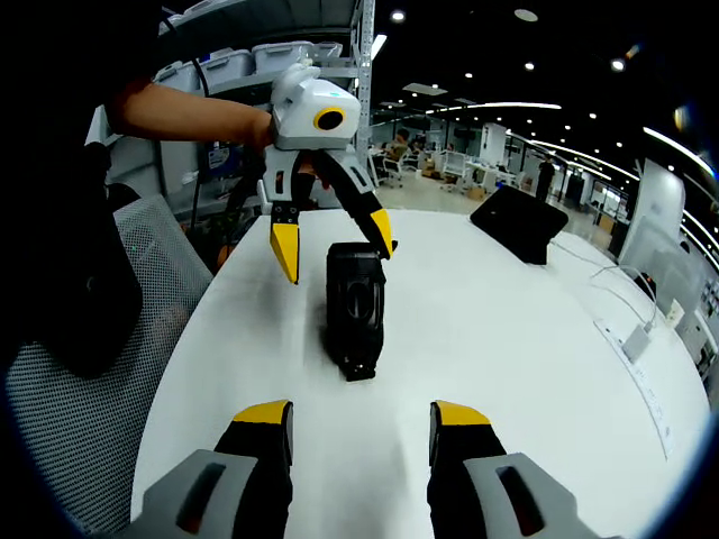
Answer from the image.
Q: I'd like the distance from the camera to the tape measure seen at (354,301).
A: About 0.170 m from the camera.
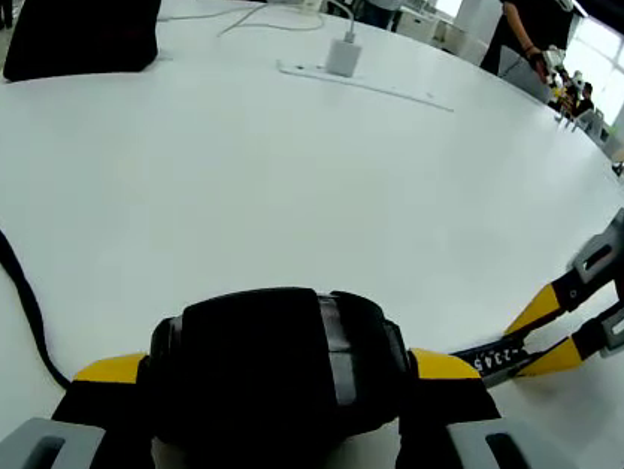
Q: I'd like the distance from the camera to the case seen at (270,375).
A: About 0.070 m from the camera.
